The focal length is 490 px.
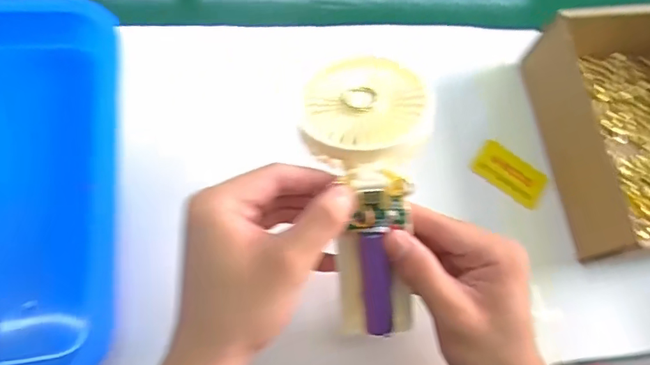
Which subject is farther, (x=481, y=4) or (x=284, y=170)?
(x=481, y=4)

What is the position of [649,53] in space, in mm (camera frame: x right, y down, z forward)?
(325, -129, 493)

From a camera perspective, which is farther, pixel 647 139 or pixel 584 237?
pixel 647 139

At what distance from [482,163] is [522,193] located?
0.043m

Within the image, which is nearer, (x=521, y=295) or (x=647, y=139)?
(x=521, y=295)

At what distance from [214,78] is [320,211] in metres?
0.224

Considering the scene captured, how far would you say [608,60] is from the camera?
0.483 m

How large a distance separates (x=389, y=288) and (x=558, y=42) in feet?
0.875

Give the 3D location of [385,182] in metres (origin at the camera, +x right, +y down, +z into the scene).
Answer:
(0.036, 0.000, 0.292)

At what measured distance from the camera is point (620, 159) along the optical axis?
0.444 m

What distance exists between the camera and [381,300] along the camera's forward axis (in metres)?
0.303

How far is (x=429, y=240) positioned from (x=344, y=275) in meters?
0.057

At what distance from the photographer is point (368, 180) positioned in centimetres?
29.2

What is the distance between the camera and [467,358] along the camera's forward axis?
0.956 feet

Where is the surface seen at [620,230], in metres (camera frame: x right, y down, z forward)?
(0.220, 0.035, 0.368)

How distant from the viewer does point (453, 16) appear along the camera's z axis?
20.33 inches

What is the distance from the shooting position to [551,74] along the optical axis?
42.5 centimetres

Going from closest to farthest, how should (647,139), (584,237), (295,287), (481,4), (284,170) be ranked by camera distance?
(295,287), (284,170), (584,237), (647,139), (481,4)

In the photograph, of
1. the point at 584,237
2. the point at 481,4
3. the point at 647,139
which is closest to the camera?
the point at 584,237

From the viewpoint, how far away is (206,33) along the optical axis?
453 mm

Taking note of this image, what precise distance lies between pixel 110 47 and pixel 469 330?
0.334 metres

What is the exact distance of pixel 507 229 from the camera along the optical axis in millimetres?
424

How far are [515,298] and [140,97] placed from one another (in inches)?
12.04
